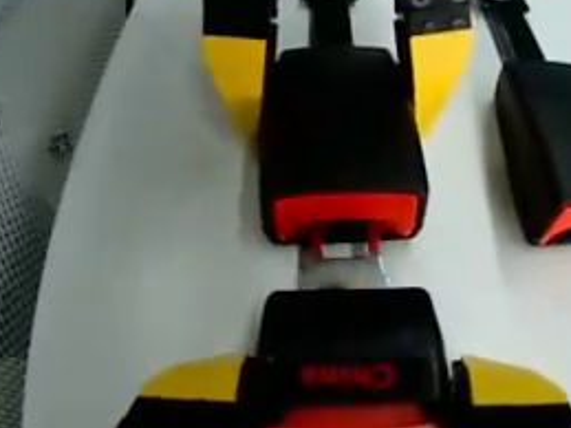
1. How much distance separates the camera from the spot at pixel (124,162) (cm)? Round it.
approximately 18 centimetres
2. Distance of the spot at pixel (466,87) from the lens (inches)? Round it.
approximately 7 inches
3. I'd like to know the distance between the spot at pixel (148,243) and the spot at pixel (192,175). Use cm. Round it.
approximately 3 centimetres
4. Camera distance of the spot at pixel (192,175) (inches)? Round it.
approximately 7 inches
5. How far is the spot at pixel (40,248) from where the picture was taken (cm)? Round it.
approximately 19 centimetres
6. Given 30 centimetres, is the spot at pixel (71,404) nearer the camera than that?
yep
